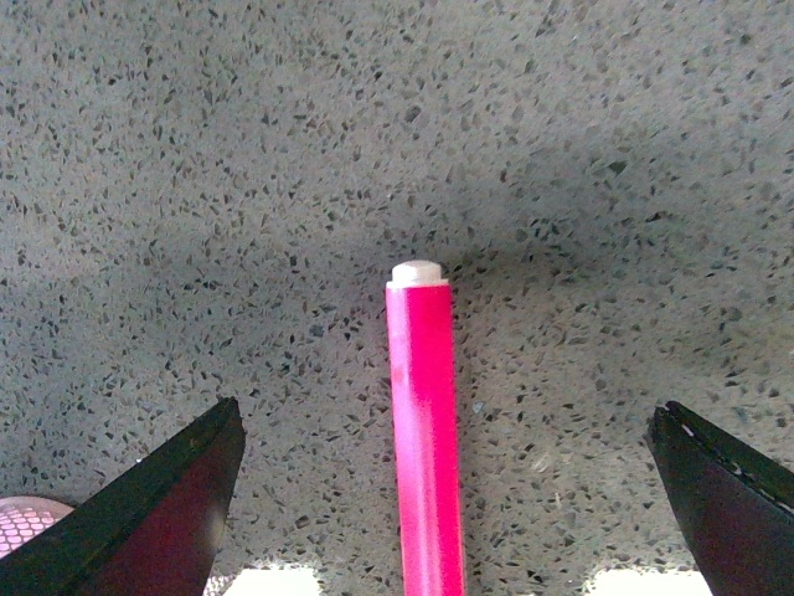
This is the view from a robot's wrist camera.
How far from the tips of my gripper is the pink pen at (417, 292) (centimetres)? No need to be exact.
-> 3 centimetres
